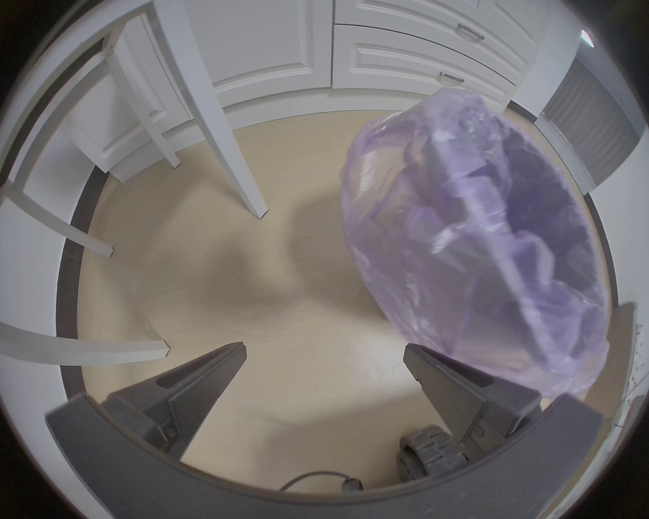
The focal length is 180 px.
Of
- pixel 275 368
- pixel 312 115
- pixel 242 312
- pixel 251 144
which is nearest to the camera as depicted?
pixel 275 368

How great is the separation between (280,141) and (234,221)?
0.258m

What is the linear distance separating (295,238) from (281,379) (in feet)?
0.783

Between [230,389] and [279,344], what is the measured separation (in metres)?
0.121

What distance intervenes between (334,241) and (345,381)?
0.763ft

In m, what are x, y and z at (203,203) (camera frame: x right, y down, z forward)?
(-0.273, -0.130, 0.340)

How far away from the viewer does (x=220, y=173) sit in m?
0.369

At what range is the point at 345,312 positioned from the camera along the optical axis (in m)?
0.271

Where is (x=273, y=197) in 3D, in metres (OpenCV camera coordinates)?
(-0.102, -0.128, 0.341)

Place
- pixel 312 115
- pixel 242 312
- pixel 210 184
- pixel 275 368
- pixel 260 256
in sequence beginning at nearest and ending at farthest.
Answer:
1. pixel 275 368
2. pixel 242 312
3. pixel 260 256
4. pixel 210 184
5. pixel 312 115

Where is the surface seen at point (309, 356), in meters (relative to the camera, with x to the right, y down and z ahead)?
(-0.022, 0.149, 0.249)

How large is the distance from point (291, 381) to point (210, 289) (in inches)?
8.28

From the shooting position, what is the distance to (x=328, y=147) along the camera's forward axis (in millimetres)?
391

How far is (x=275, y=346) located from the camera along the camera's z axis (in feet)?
0.831

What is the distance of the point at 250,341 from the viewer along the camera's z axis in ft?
0.836

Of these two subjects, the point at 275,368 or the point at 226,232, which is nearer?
the point at 275,368

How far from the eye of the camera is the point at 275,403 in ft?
0.732

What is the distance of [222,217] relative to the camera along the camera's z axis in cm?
32.7

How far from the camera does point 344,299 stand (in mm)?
278

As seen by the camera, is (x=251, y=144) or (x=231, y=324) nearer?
(x=231, y=324)

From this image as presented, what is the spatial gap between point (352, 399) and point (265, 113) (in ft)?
2.308

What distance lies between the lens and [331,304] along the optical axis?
0.903 feet

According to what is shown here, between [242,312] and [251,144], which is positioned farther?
[251,144]
